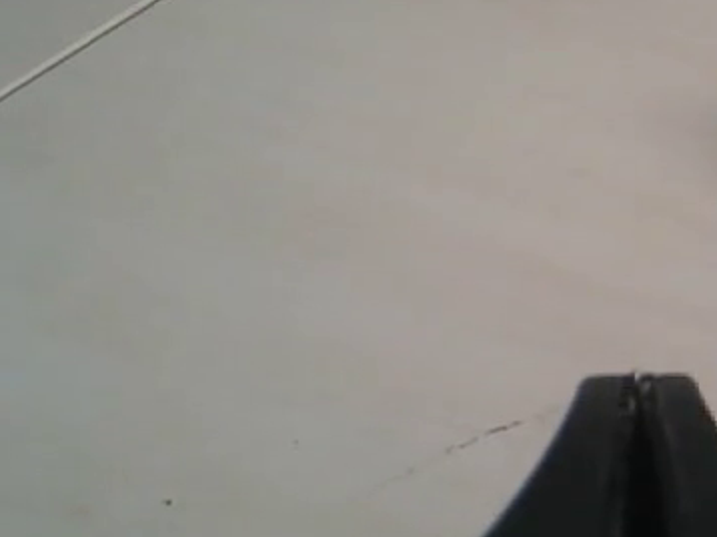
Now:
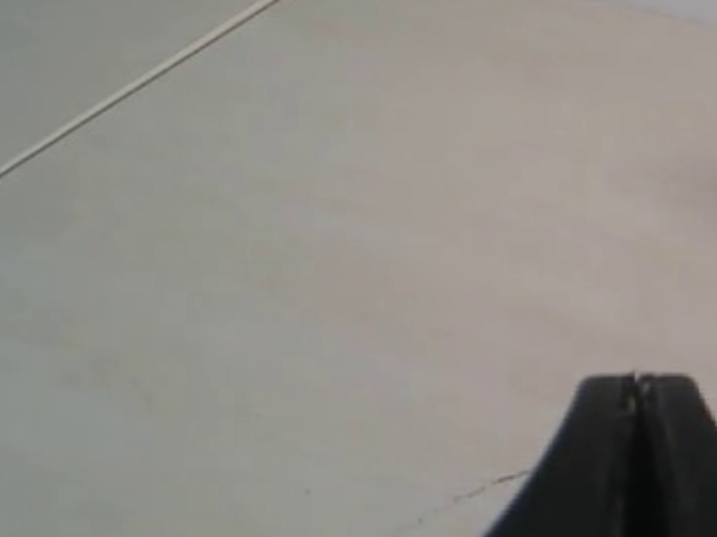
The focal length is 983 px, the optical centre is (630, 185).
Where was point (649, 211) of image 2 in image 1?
[648, 157]
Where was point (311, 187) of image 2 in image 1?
[301, 129]
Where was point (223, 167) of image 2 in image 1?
[210, 107]
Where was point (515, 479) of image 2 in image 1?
[508, 435]
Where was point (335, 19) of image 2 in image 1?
out of view
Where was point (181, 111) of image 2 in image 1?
[167, 48]
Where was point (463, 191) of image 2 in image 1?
[457, 134]
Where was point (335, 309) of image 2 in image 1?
[326, 255]
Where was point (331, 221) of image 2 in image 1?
[322, 164]
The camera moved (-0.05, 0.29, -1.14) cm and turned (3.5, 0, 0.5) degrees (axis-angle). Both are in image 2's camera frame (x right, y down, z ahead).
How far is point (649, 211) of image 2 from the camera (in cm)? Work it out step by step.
Match in image 1: (648, 157)
Lens distortion: small
With the camera's turn undone = (648, 157) rotated by (-3.5, 0, -0.5) degrees = (648, 217)
Shift in y = 217 - 211 = 6 px, too small to triangulate
Estimated depth ≈ 50.0 cm
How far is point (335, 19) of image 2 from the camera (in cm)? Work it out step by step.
Match in image 1: out of view, so can't triangulate
Estimated depth ≈ 64.0 cm
